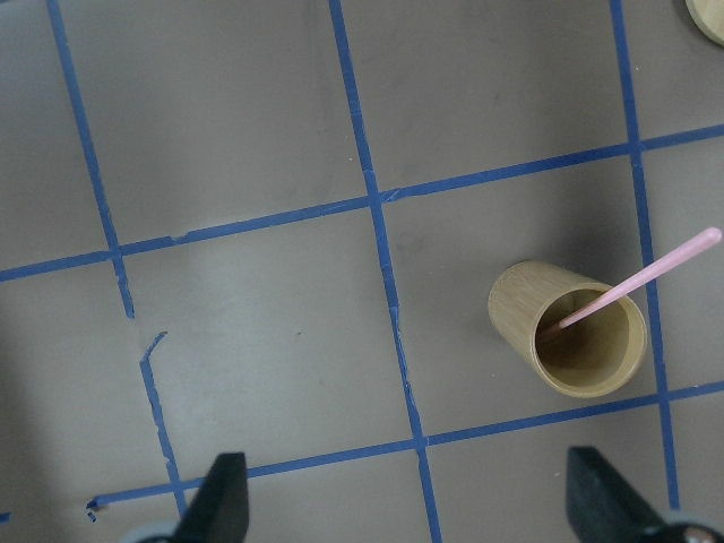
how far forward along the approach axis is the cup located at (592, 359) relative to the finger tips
24.8 cm
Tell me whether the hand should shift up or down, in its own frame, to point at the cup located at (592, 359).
Down
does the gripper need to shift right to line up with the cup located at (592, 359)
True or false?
True
